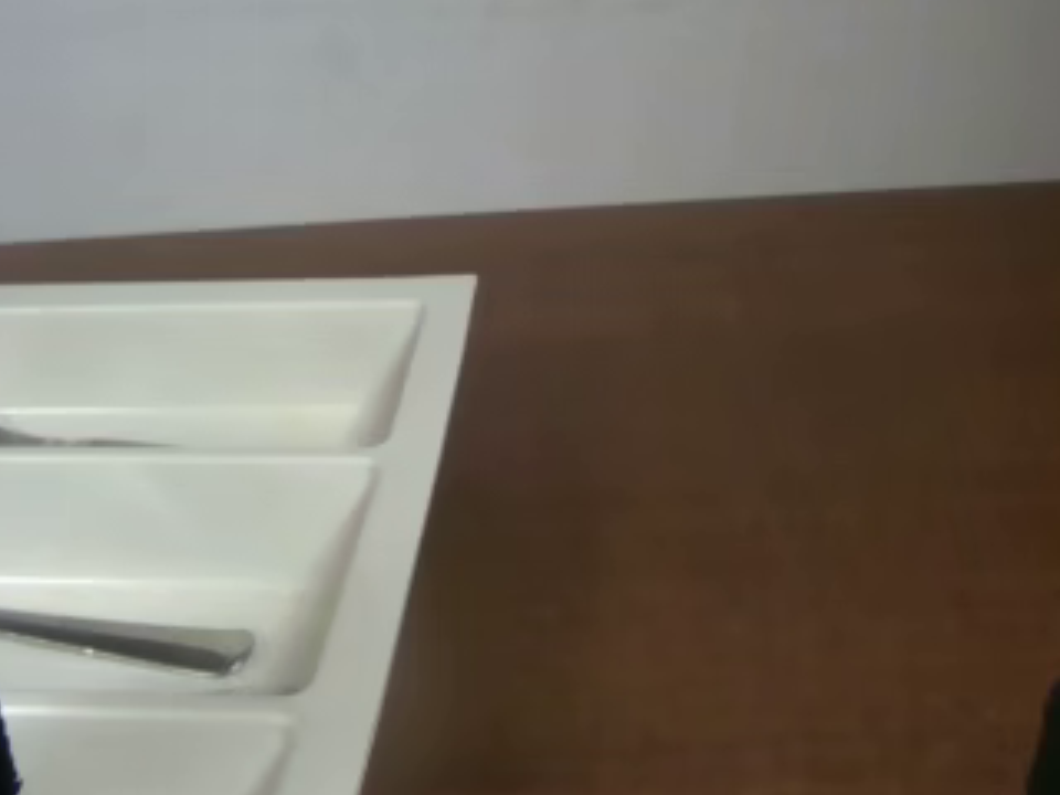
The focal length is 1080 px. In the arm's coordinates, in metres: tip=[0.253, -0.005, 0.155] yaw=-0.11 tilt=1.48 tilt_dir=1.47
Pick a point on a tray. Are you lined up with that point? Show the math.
Tray: at (293, 475)
Spot straight below the gripper: below the picture
Offset right in the picture ≈ -0.078 m
Offset up in the picture ≈ 0.211 m
Picture right, in the arm's axes = (cos(yaw), sin(yaw)) = (cos(-0.11), sin(-0.11)) = (0.994, -0.110)
Picture up, in the arm's axes = (-sin(yaw), cos(yaw)) = (0.110, 0.994)
Move = offset right * picture right + offset up * picture up = -0.078 * (0.994, -0.110) + 0.211 * (0.110, 0.994) = (-0.054, 0.218) m
Target = tip + move = (0.253, -0.005) + (-0.054, 0.218) = (0.199, 0.213) m
Distance to move = sqrt((-0.054)^2 + 0.218^2) = 0.225 m
Lined up (within 0.02 m)? 0.225 >= 0.02, so no
